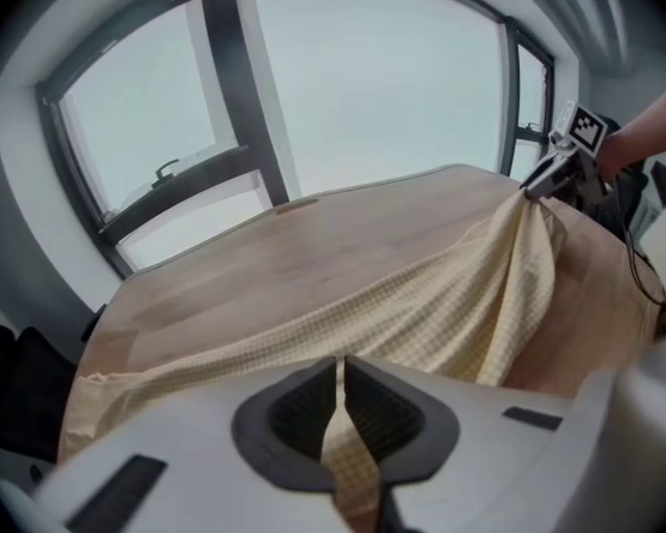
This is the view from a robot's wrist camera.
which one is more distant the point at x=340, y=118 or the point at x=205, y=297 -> the point at x=340, y=118
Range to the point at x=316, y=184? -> 81.8 cm
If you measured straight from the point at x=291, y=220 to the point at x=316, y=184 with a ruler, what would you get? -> 49.2 cm
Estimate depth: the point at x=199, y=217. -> 70.5 cm
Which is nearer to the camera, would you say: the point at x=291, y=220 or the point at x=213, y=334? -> the point at x=213, y=334
